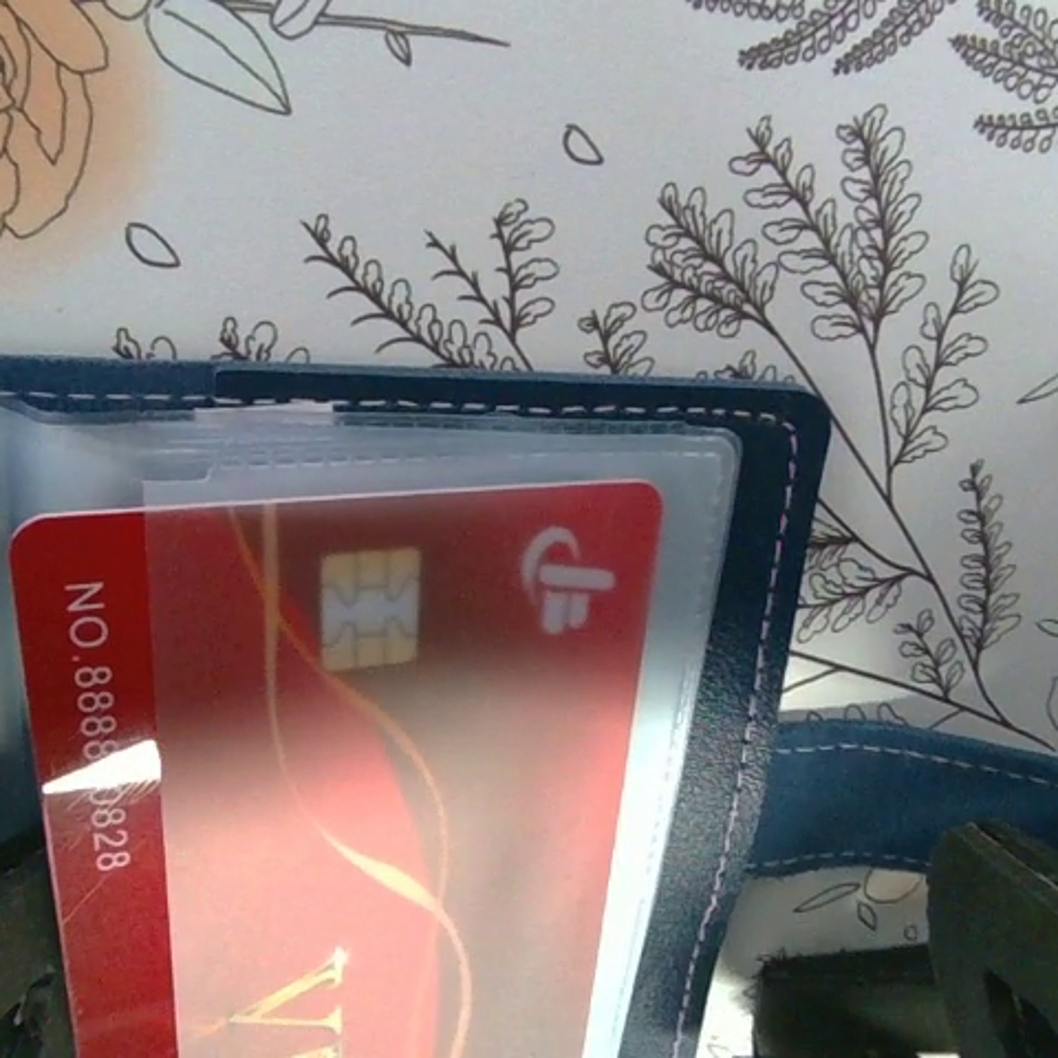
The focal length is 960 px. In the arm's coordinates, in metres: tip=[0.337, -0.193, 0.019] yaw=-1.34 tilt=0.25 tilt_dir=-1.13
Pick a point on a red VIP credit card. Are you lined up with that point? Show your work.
Red VIP credit card: at (336, 671)
Going straight down, the gripper lands at: (517, 851)
Offset right in the image ≈ -0.017 m
Offset up in the image ≈ 0.025 m
Image right, in the arm's axes = (cos(yaw), sin(yaw)) = (cos(-1.34), sin(-1.34)) = (0.229, -0.973)
Image up, in the arm's axes = (-sin(yaw), cos(yaw)) = (0.973, 0.229)
Move = offset right × image right + offset up × image up = -0.017 × (0.229, -0.973) + 0.025 × (0.973, 0.229) = (0.020, 0.022) m
Target = tip + move = (0.337, -0.193) + (0.020, 0.022) = (0.357, -0.171) m
Length of the move = √(0.020² + 0.022²) = 0.030 m
Lined up (within 0.02 m)? 0.030 ≥ 0.02, so no
